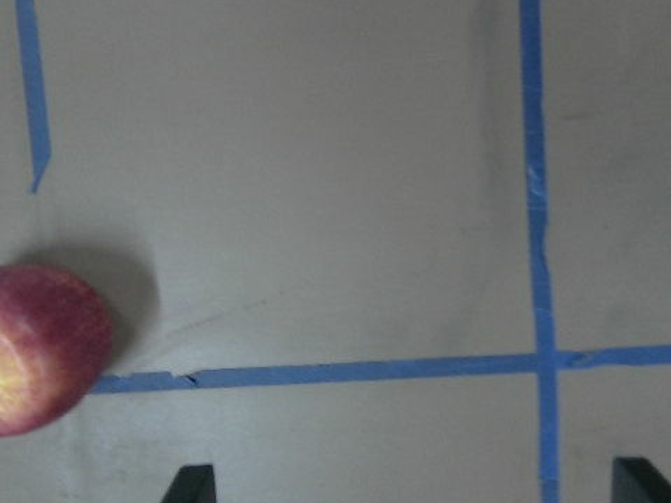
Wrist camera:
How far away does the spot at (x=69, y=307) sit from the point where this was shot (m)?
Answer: Roughly 0.301 m
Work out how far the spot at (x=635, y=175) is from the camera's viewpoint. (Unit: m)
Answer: Roughly 0.307 m
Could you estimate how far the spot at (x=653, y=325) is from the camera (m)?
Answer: Roughly 0.316 m
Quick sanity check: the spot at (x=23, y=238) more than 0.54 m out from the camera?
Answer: No
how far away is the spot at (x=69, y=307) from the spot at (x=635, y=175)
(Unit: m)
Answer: Roughly 0.272 m
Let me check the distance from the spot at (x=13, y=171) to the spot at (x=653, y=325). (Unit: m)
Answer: Roughly 0.326 m
